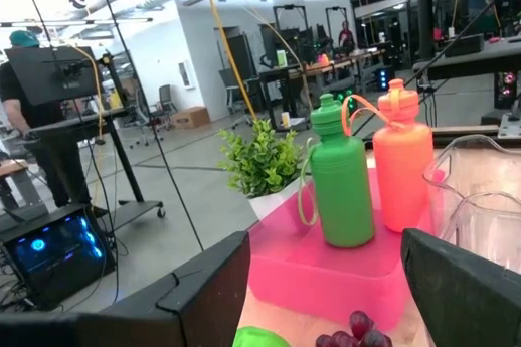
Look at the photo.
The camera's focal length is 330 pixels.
Q1. Does dragging the orange bottle located at x=402, y=141 leftward take it away from the middle of the image?
A1. no

Q2. The orange bottle located at x=402, y=141 never gets reached by a sideways scan starting at the image centre if the scan goes which way, left or right?
A2. left

